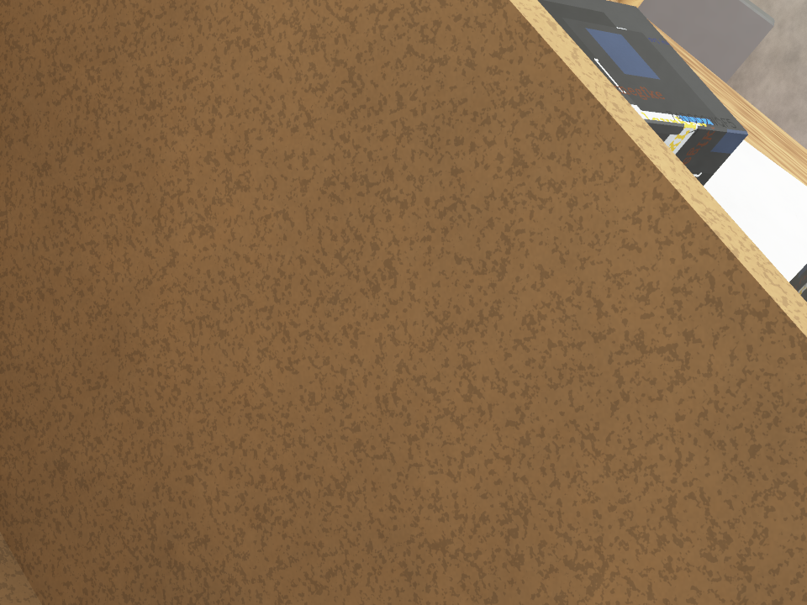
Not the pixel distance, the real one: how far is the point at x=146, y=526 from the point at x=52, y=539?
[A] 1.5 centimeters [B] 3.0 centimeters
[B]
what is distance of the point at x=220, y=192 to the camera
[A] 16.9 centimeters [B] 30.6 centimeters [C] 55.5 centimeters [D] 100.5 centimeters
[B]
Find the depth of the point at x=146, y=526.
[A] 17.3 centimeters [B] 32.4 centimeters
[B]
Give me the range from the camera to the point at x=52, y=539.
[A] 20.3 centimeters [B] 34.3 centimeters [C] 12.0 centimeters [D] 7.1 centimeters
[B]
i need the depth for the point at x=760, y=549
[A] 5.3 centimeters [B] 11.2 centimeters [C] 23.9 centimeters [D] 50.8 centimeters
[C]
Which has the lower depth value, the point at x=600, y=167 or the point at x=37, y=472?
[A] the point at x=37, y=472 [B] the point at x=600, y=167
[B]
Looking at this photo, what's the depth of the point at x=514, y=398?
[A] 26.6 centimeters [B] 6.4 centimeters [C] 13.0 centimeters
[A]
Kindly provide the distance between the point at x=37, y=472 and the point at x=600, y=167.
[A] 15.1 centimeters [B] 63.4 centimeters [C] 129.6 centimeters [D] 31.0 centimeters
[A]
